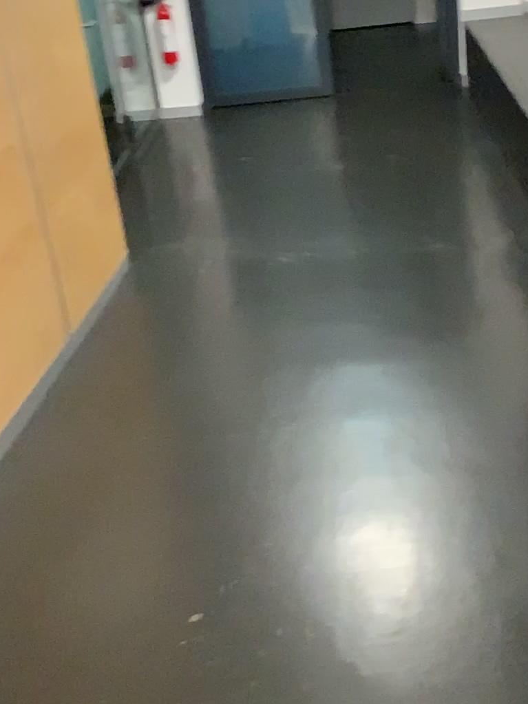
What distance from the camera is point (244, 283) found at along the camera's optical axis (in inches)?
191

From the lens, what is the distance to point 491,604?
7.88 feet

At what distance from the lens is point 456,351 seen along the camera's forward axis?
384cm

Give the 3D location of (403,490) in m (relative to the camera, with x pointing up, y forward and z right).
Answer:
(-0.38, 2.95, 0.38)

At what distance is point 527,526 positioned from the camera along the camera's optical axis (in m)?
2.69

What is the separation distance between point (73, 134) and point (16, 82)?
656mm

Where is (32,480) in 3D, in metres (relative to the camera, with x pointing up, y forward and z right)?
(-0.38, 3.32, -0.68)

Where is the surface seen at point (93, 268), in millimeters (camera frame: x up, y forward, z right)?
(370, 4899, -749)

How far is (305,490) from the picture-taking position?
3034mm

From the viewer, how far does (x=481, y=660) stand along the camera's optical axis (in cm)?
222

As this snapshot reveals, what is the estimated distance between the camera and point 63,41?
15.0 feet

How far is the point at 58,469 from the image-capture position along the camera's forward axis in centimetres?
337

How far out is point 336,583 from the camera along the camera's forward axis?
257 centimetres
